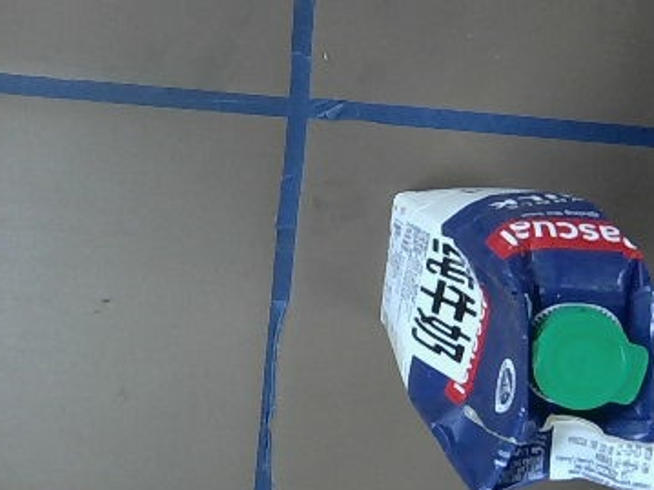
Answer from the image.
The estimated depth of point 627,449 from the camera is 26.1 centimetres.
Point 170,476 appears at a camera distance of 47.0 centimetres.
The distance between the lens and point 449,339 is 32.5 centimetres.
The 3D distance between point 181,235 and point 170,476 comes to 13.8 centimetres.
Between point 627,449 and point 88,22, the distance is 31.6 centimetres.
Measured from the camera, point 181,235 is 44.4 centimetres away.
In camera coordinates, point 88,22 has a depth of 42.2 centimetres.
